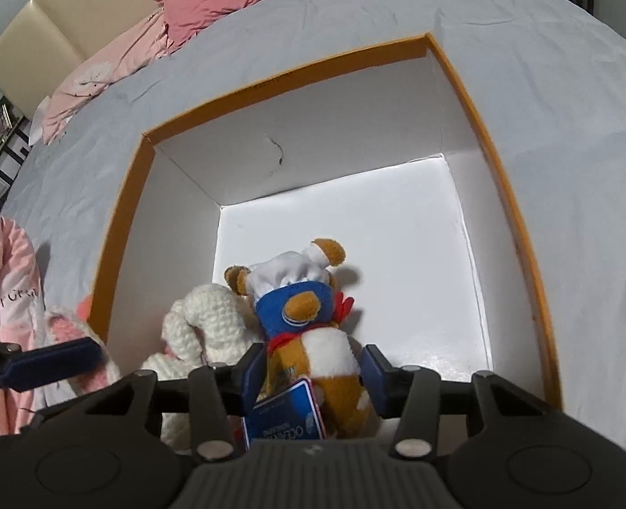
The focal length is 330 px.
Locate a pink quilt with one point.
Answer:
[5, 291]

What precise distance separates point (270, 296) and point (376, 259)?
10.7 cm

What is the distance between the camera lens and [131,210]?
0.211 m

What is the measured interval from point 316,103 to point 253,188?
0.354 ft

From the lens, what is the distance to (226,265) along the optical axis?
0.290 metres

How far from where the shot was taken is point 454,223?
0.233 m

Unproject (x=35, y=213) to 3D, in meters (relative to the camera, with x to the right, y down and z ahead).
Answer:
(-0.681, -0.112, 0.621)

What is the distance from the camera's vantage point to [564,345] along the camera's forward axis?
0.170 metres

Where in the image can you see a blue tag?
[285, 414]

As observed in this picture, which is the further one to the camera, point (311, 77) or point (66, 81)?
point (66, 81)

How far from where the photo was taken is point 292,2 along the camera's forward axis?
0.624m

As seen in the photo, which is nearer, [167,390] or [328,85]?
[167,390]

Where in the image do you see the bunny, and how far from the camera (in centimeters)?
(213, 314), 18.3 centimeters

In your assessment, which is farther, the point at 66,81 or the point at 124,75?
the point at 66,81

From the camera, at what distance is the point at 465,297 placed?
0.207 metres

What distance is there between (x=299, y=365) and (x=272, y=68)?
1.544 feet

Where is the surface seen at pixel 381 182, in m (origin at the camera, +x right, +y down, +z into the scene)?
(0.055, -0.059, 0.269)

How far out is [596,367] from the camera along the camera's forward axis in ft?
0.502

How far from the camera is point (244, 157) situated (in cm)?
25.3

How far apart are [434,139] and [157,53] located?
2.997ft

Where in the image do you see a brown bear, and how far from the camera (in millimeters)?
(317, 351), 143 millimeters
